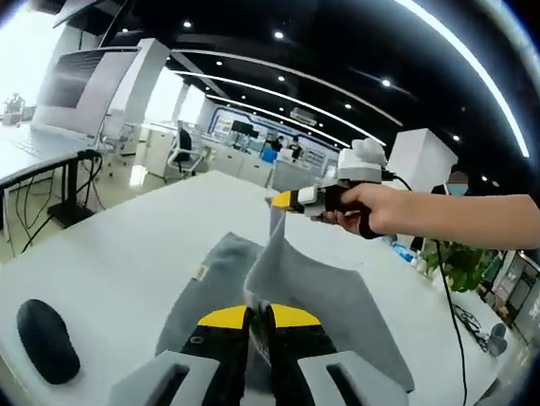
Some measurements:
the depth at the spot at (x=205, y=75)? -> The depth is 4.825 meters.
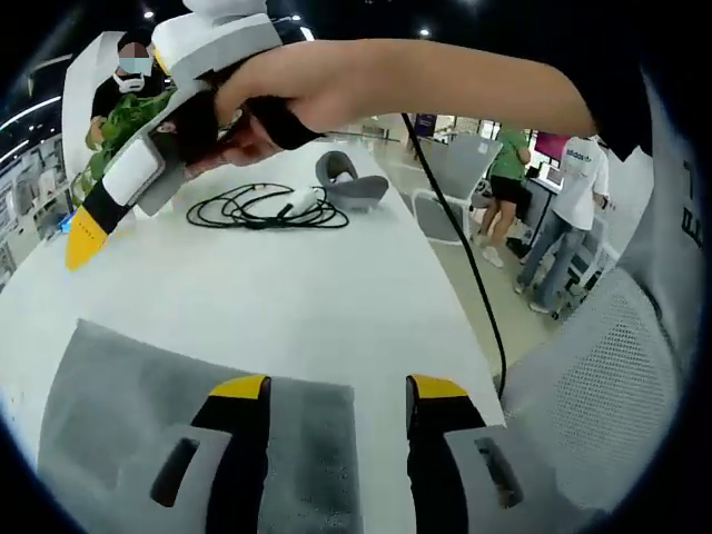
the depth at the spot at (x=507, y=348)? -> The depth is 1.200 meters.
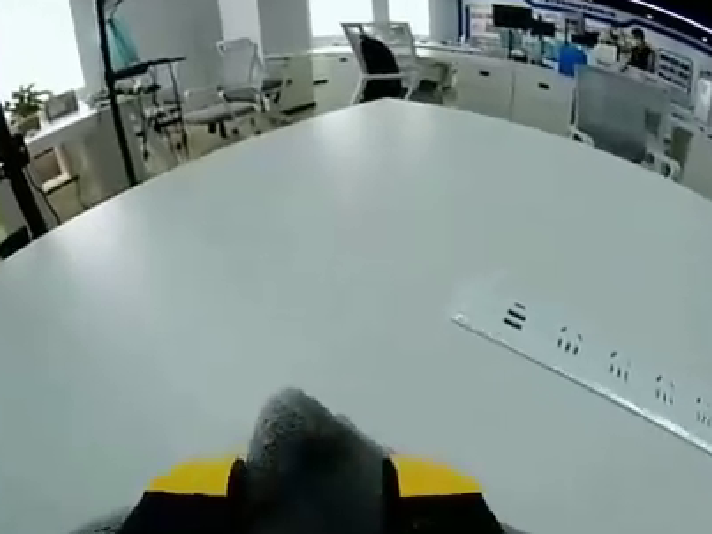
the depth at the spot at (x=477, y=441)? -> The depth is 0.167 meters.
